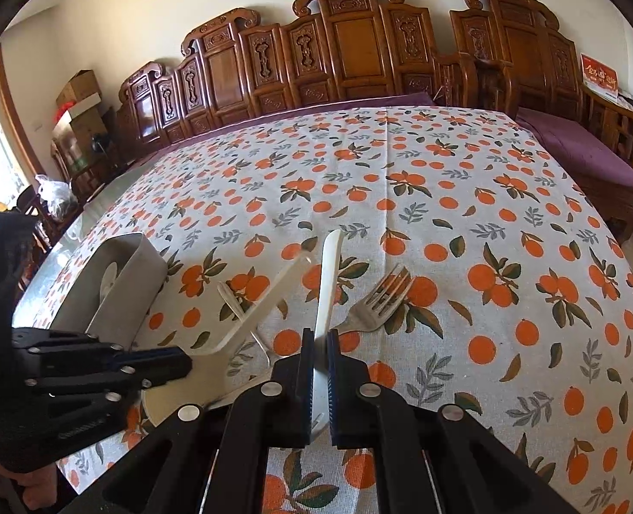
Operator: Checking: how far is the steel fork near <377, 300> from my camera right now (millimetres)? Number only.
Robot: 192
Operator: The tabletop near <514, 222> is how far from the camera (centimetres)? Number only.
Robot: 21.3
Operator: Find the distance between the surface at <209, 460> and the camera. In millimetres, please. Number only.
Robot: 56
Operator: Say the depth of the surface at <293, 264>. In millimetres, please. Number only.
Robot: 237
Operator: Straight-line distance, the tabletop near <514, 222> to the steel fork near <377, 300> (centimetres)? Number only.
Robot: 17.2
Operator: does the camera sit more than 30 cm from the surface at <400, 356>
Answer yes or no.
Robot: no
